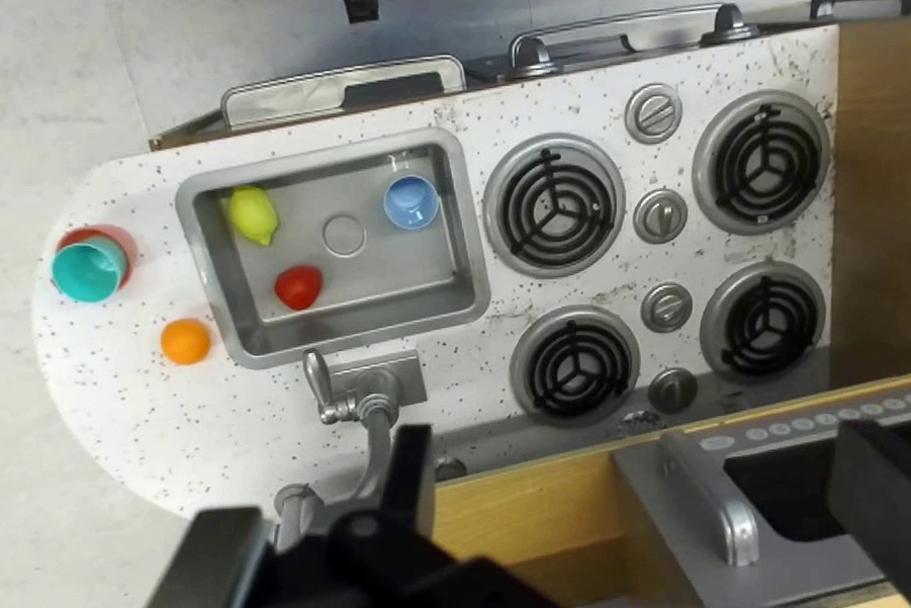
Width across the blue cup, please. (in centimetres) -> 5 cm
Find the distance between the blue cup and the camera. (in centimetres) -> 67 cm
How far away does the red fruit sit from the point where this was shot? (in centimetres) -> 71 cm
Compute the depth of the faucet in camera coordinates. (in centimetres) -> 67 cm
